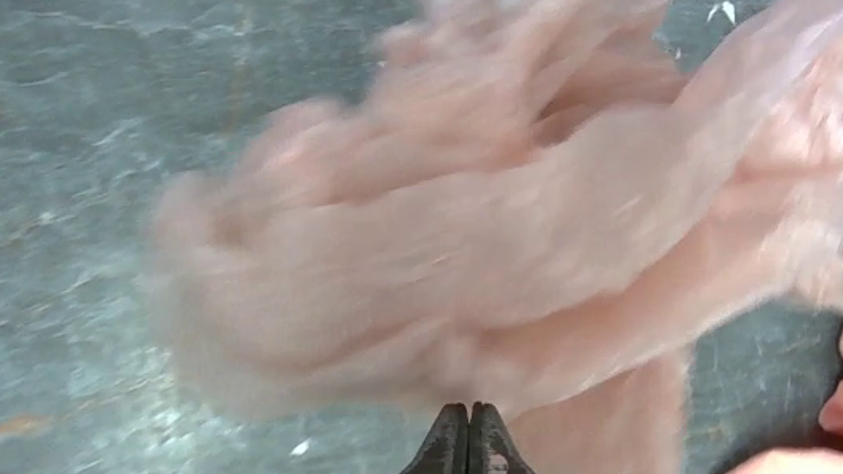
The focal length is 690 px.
sideways offset the trash bag at (494, 256) vs gripper
Answer in cm.
Answer:
right 0.6 cm
What is the remaining forward travel for the fingers to reach the trash bag at (494, 256)? Answer in cm.
Answer:
2.6 cm
